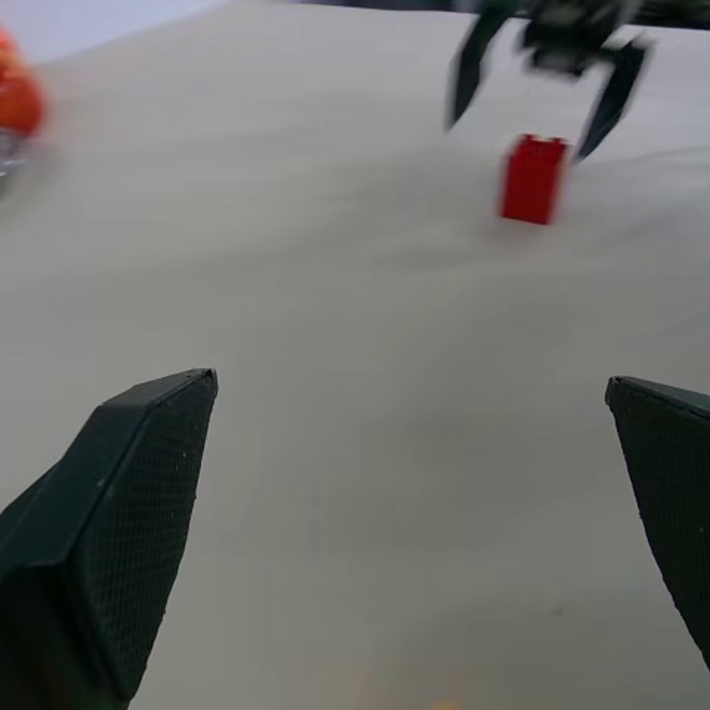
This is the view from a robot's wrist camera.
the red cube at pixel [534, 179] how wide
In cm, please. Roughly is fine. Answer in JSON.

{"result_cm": 3}

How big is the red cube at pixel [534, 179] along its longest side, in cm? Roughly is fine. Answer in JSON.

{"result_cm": 5}

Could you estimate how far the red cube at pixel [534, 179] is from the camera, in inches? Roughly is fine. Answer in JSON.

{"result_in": 13}

